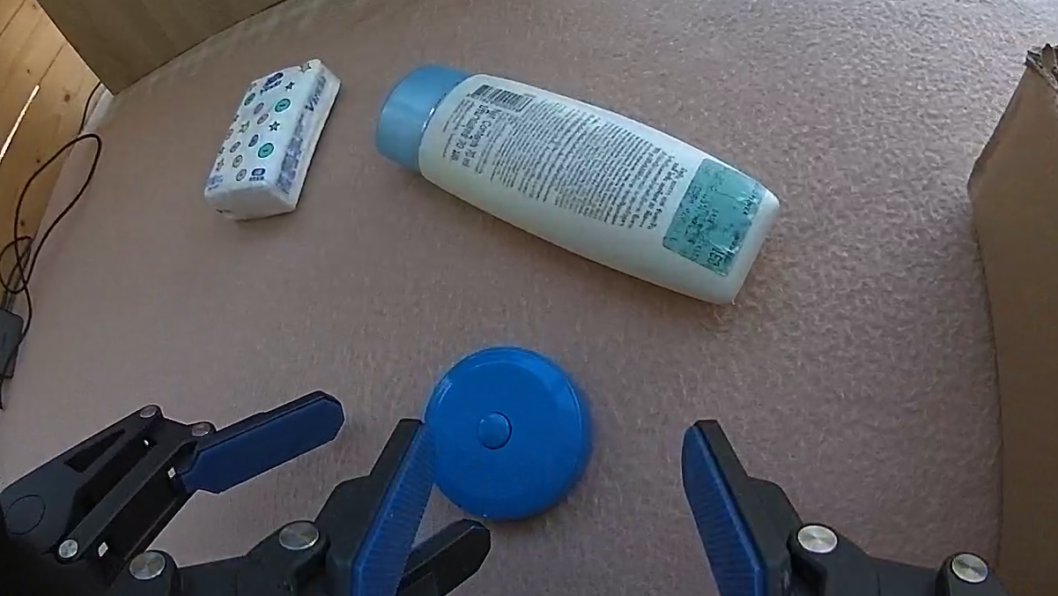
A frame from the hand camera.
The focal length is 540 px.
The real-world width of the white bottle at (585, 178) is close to 0.044m.
